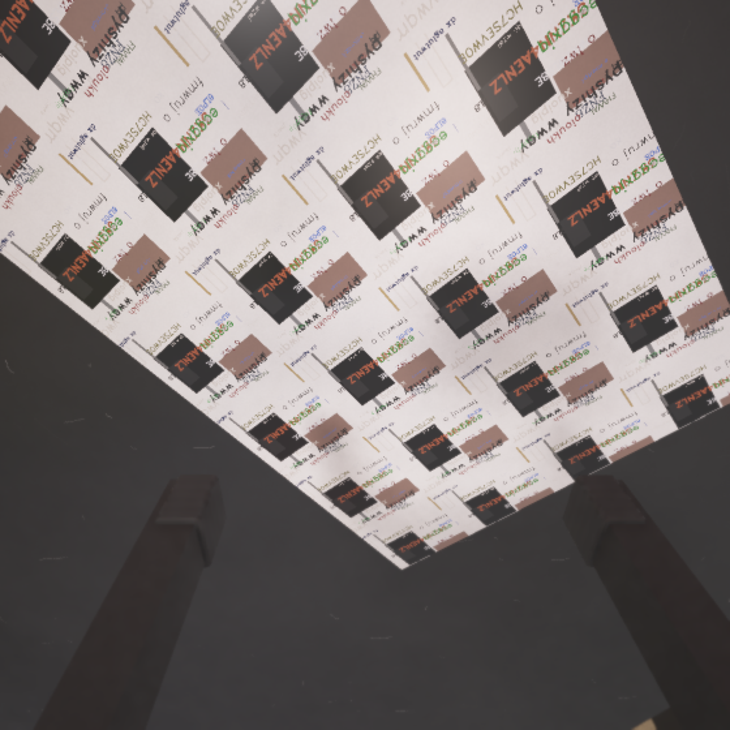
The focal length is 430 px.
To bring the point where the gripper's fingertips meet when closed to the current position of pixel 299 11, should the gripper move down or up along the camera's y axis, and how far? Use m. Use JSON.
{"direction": "up", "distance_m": 0.141}

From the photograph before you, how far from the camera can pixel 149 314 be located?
0.179m

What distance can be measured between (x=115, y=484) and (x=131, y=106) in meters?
0.182

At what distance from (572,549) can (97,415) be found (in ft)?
0.889

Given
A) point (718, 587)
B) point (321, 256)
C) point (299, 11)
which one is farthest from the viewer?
point (718, 587)

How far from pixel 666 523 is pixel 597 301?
0.154 metres

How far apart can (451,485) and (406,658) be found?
7.00 inches

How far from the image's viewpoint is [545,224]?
6.34 inches

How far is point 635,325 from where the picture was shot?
0.595ft

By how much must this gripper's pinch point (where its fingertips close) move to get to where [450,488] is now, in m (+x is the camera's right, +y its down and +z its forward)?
(0.038, 0.032, 0.120)

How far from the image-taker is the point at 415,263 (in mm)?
168

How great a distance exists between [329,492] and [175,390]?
0.095 metres

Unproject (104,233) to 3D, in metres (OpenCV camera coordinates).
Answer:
(-0.099, -0.050, 0.163)

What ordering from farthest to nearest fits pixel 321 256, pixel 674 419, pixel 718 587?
1. pixel 718 587
2. pixel 674 419
3. pixel 321 256

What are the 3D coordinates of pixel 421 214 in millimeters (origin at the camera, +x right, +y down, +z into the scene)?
(21, -56, 159)

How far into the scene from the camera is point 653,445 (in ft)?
0.704

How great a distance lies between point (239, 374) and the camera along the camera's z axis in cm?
19.4

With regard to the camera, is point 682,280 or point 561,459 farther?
point 561,459

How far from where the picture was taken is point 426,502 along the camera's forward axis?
23.5 centimetres

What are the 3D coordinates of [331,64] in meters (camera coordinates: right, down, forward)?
(-0.011, -0.096, 0.136)

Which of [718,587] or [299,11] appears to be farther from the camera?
[718,587]

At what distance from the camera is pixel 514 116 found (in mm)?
143

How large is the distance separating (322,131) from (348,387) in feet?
0.342

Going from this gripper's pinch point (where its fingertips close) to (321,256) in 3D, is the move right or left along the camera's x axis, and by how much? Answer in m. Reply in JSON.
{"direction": "left", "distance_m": 0.025}

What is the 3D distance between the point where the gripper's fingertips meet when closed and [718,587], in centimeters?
29.3

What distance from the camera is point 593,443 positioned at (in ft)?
0.702
